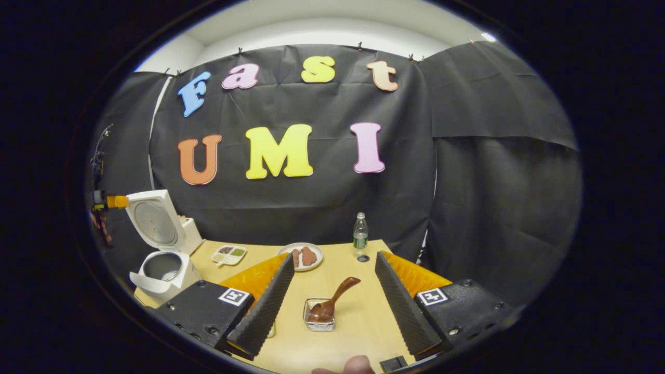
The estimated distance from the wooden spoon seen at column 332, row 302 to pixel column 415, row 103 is 122.1 centimetres.
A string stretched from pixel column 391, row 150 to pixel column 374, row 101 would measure 36.4 centimetres.
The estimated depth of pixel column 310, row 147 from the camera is 83.5 centimetres.
